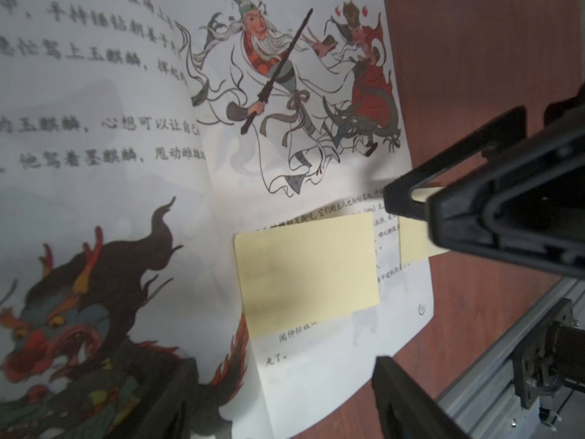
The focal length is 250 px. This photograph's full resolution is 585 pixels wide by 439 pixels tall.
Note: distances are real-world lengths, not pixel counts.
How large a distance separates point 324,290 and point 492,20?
322mm

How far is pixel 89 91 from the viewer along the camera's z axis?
0.080 m

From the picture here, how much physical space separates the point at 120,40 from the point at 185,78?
1.03 inches

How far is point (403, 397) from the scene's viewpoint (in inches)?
2.78

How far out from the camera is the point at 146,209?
0.283 ft

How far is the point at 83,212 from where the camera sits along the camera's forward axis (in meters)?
0.077

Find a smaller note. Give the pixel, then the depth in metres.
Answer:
(412, 243), 0.191 metres

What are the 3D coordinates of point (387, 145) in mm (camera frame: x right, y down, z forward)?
(67, -49, 174)

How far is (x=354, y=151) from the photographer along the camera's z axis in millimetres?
159

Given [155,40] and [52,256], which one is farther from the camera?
[155,40]

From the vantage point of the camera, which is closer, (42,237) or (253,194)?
(42,237)

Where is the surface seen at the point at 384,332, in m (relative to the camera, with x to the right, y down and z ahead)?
(0.066, 0.077, 0.178)

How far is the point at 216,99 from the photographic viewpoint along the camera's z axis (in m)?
0.116

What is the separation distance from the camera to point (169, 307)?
0.299 feet

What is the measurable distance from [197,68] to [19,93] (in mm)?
62

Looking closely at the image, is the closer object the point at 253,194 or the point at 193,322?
the point at 193,322

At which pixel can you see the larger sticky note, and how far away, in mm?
[306, 270], 136 mm

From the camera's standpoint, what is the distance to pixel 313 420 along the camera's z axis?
149 mm

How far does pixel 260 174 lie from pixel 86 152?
0.228 feet
